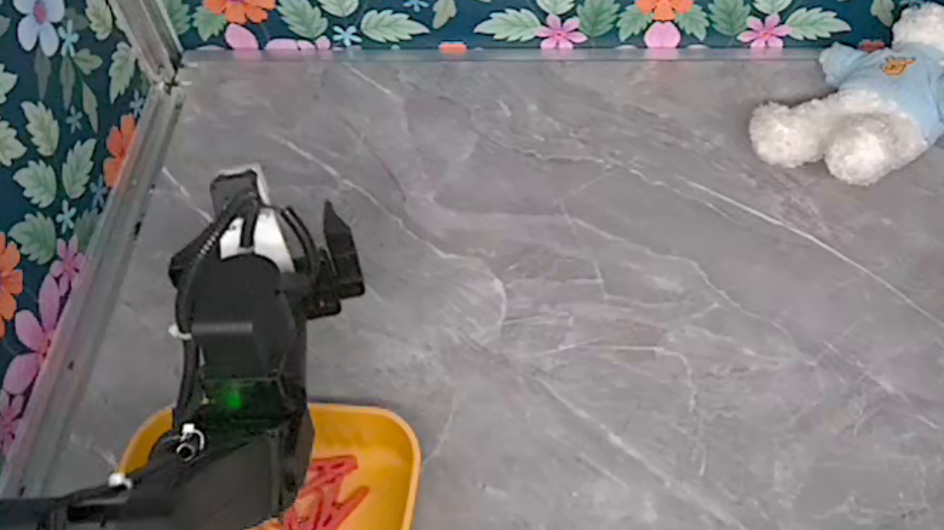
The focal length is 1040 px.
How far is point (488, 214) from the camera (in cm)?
108.9
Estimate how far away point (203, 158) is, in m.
1.130
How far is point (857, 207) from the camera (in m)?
1.100
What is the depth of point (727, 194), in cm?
110.3
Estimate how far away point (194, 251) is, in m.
0.829
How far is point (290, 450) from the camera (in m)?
0.693
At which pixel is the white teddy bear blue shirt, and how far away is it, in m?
(874, 110), 1.084 m
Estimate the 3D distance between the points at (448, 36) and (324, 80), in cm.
15.3
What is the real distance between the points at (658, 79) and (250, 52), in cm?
49.7
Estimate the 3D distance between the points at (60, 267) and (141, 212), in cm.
9.3
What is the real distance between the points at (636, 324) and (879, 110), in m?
0.338
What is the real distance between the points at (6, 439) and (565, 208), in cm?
56.9
